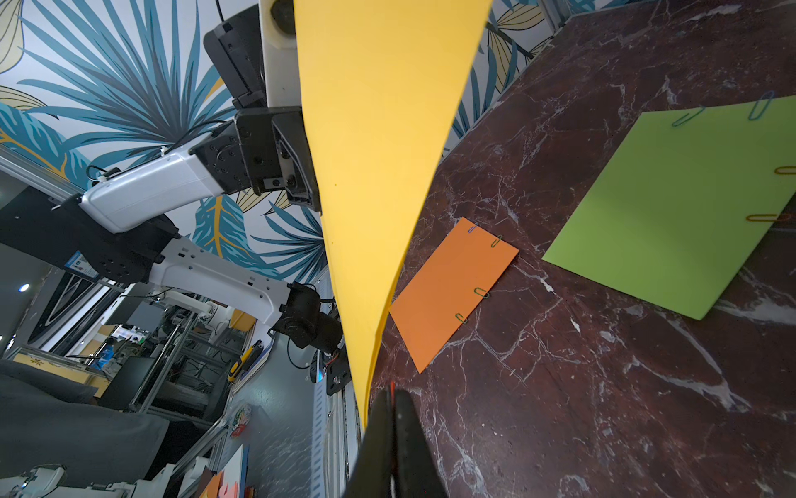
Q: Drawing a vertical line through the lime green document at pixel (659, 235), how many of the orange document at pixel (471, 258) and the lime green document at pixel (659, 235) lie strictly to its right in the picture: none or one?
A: none
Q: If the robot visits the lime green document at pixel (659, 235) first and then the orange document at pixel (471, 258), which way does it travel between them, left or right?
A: left
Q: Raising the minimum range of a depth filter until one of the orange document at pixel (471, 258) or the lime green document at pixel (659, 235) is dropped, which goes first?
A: the lime green document
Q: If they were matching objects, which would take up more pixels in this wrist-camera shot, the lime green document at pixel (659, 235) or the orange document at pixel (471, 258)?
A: the lime green document
